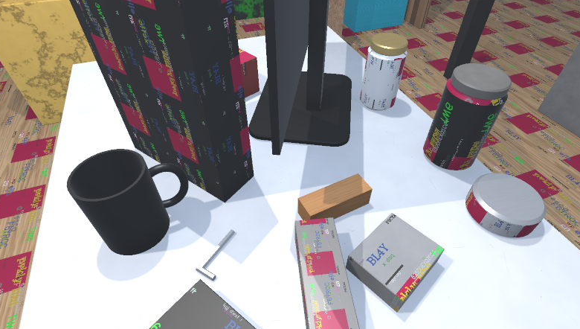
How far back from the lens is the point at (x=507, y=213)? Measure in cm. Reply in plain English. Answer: Relative to the camera, the point at (x=507, y=213) sits at a depth of 39.1 cm.
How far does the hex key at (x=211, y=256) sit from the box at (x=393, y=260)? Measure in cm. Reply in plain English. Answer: The segment joining the box at (x=393, y=260) and the hex key at (x=211, y=256) has a length of 20.6 cm.
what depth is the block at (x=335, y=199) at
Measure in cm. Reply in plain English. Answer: The depth of the block at (x=335, y=199) is 41.5 cm.
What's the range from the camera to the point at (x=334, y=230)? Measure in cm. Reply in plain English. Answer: Looking through the camera, the point at (x=334, y=230) is about 37.4 cm away.
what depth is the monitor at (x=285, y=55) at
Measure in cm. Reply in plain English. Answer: The monitor at (x=285, y=55) is at a depth of 30.9 cm.
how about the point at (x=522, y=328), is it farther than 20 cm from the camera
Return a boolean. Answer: True
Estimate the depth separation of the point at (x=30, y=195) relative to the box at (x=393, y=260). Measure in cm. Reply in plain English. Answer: How much farther the point at (x=30, y=195) is than the box at (x=393, y=260) from the camera: 97.9 cm.
